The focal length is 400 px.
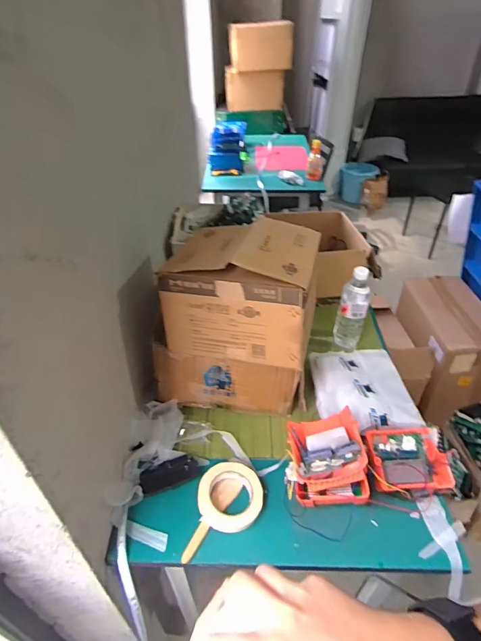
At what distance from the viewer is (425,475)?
2.407ft

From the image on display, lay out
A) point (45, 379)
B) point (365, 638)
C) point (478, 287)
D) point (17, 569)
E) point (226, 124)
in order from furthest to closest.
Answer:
point (226, 124) > point (478, 287) > point (17, 569) > point (45, 379) > point (365, 638)

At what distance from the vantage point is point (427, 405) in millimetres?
1510

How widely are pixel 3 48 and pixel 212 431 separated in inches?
27.35

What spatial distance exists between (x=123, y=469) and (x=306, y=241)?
1.857ft

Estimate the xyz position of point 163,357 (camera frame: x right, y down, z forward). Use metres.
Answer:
(-0.160, 0.078, 0.827)

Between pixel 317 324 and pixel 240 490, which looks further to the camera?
pixel 317 324

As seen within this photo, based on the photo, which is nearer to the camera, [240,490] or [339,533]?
[339,533]

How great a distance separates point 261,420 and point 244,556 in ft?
0.890

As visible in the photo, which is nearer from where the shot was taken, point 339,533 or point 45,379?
point 45,379

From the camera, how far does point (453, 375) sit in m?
1.456

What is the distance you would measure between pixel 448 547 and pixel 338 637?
550 millimetres

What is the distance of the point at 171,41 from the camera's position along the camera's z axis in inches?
48.51

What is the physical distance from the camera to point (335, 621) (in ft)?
0.841

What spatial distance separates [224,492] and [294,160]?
2.053 meters

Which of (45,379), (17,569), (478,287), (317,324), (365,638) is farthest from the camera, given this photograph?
(478,287)

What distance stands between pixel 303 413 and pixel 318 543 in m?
0.269

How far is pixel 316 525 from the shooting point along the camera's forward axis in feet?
2.314

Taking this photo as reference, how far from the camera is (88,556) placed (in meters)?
0.614

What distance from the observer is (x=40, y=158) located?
0.482 meters

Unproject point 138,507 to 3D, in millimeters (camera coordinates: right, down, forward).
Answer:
(-189, 347, 738)

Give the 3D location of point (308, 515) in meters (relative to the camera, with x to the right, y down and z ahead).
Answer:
(0.122, 0.351, 0.719)

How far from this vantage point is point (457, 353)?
1393 mm
